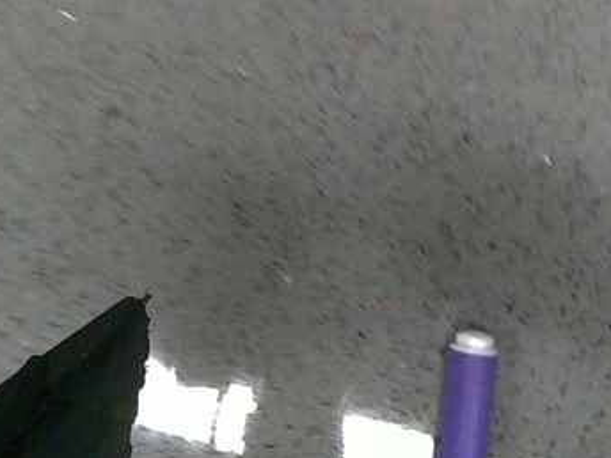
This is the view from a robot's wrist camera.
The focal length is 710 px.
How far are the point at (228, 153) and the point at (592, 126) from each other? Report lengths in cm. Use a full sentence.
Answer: The actual distance between the point at (228, 153) and the point at (592, 126) is close to 12.0cm.
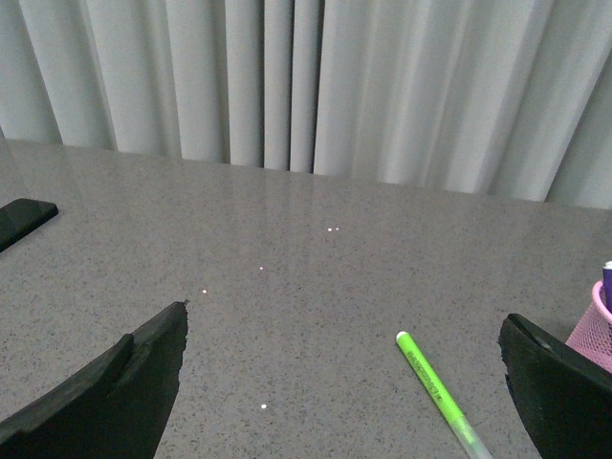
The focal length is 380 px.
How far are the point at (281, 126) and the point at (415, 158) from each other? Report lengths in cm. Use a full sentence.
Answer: The actual distance between the point at (281, 126) and the point at (415, 158) is close to 25.1cm.
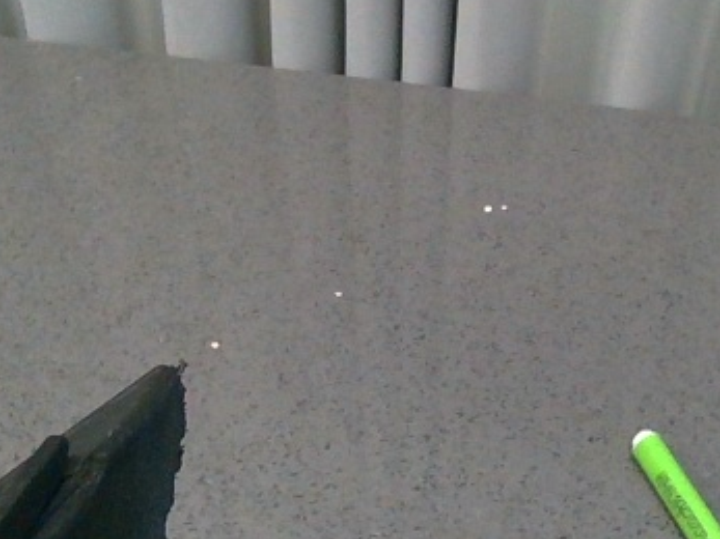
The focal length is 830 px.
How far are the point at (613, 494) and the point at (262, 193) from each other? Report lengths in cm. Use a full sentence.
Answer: The actual distance between the point at (613, 494) and the point at (262, 193) is close to 31.8cm.
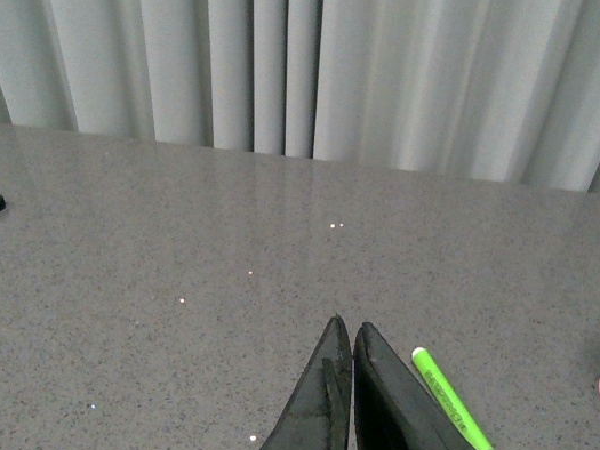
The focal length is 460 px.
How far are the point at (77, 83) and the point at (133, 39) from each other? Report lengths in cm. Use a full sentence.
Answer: The actual distance between the point at (77, 83) and the point at (133, 39) is close to 12.2cm.
